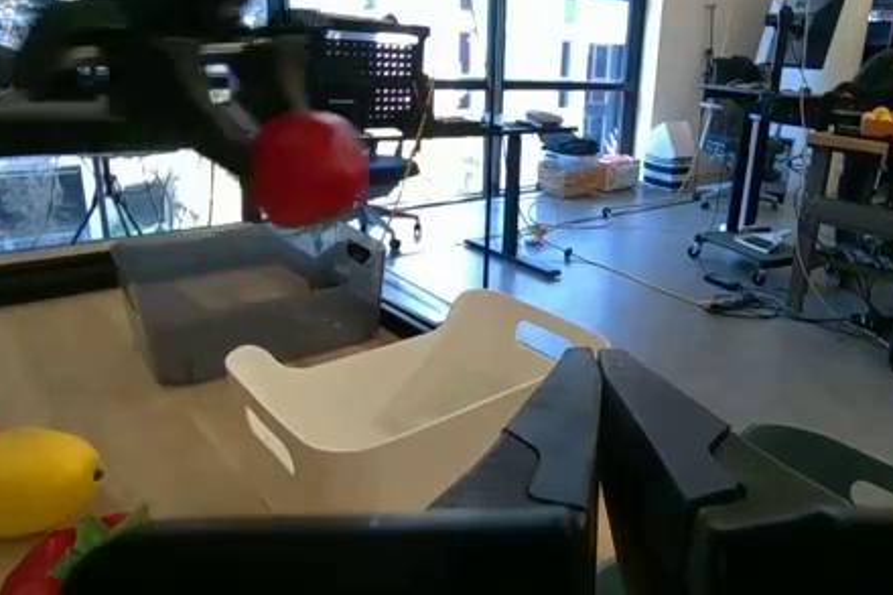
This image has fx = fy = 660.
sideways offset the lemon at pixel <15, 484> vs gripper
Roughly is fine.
0.27 metres to the left
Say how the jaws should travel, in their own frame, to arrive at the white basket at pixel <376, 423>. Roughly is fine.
0.12 metres to the left, then 0.20 metres down, then 0.28 metres forward
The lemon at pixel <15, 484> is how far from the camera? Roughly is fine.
0.32 metres
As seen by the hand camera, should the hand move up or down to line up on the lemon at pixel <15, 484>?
down
